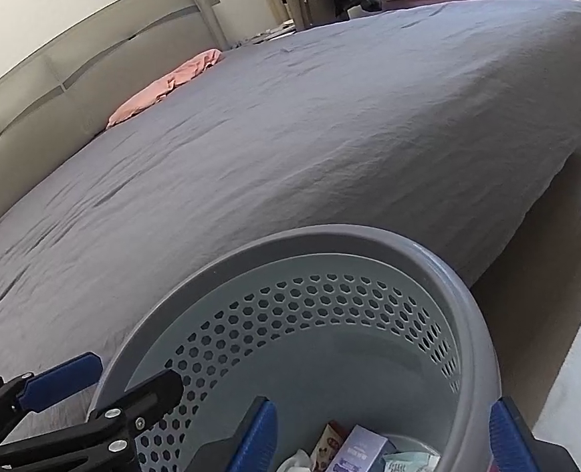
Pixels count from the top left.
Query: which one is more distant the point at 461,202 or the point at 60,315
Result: point at 461,202
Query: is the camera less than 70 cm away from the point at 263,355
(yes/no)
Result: Yes
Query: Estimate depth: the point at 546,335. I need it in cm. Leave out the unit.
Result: 64.4
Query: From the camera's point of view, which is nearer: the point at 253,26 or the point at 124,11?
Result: point at 124,11
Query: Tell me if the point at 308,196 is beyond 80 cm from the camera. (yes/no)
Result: No
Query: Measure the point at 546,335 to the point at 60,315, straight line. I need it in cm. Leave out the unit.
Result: 77.6
